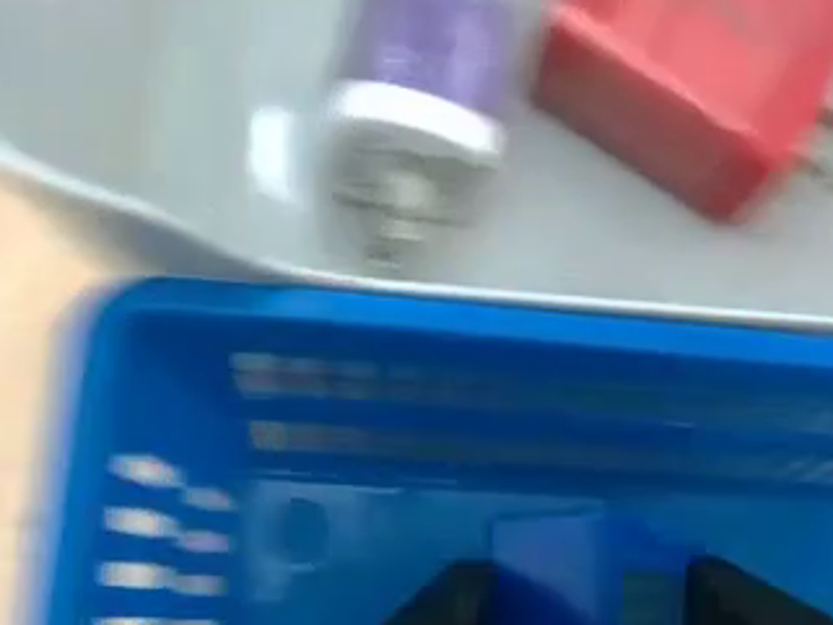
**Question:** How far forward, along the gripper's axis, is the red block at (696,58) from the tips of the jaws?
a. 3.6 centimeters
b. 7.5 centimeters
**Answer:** b. 7.5 centimeters

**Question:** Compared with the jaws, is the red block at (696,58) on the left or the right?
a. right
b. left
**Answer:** a. right

